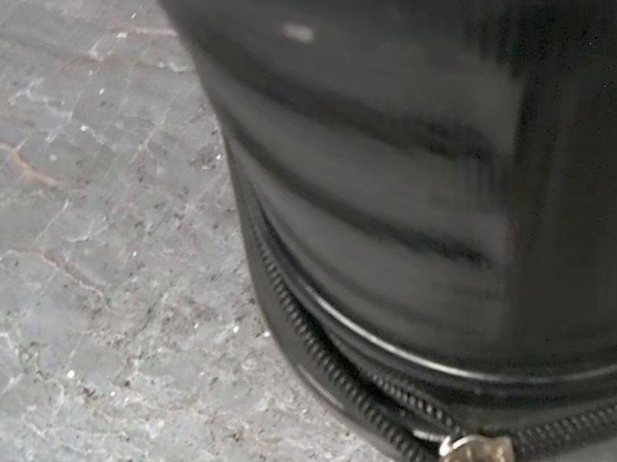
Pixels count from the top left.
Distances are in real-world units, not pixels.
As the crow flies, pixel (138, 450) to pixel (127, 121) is 5.9 inches.
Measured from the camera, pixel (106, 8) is 14.5 inches away.
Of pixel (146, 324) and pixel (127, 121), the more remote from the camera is pixel (127, 121).
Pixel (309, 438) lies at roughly 8.7 inches from the camera.
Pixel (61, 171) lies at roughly 12.3 inches from the camera.
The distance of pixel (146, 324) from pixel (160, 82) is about 4.9 inches.
